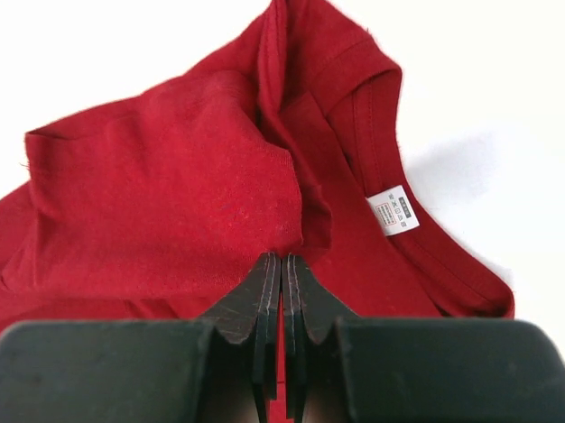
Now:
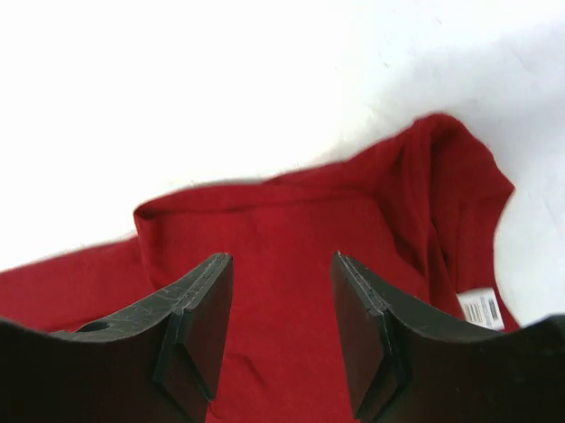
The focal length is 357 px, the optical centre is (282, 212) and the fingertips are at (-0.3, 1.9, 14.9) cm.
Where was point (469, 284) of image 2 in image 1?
[378, 185]
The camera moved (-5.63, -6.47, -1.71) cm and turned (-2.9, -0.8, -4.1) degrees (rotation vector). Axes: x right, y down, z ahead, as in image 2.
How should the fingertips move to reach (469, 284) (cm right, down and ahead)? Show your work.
In image 1: (378, 185)
Lens distortion: small
Without the rotation = (378, 185) rotated by (2.9, 0.8, 4.1) degrees = (386, 174)
Disparity in y = 174 - 284 = -110 px
Pixels from centre = 174 - 212 = -38 px
Depth = (focal length * move down - pixels from centre * move ahead) / disparity = (357 * (-6.47) - (-38) * (-1.71)) / (-110) = (-2309.79 - 64.98) / (-110) = -2374.77 / (-110) = 21.6 cm
Right of the camera ~ 11.5 cm
Down from the camera ~ 4.4 cm
From the fingertips = (right, down, depth) - fingertips = (11.5, 4.4, 21.6) - (-0.3, 1.9, 14.9) = (11.8, 2.5, 6.7) cm
Is that point where the fingertips would close? no
